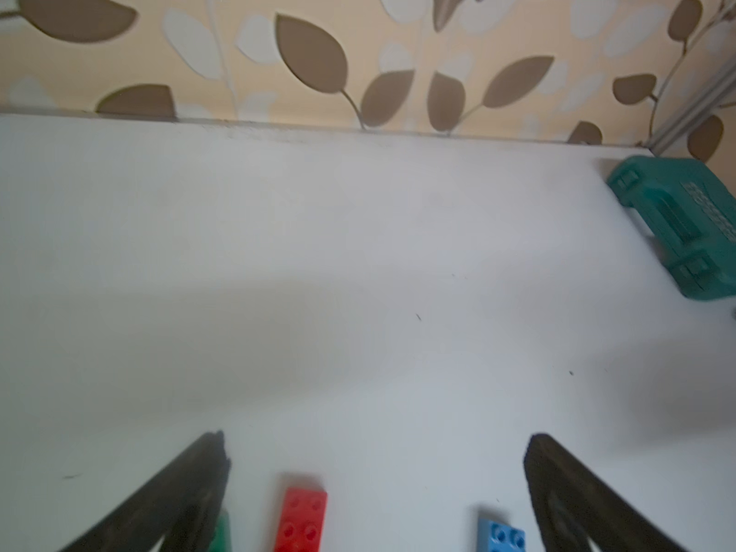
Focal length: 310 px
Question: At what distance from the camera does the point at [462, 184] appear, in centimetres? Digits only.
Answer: 46.9

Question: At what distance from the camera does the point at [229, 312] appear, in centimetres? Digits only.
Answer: 30.8

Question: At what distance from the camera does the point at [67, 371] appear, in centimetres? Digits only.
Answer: 26.1

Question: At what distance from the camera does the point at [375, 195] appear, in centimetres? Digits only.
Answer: 42.4

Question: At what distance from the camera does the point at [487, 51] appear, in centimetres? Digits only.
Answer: 45.5

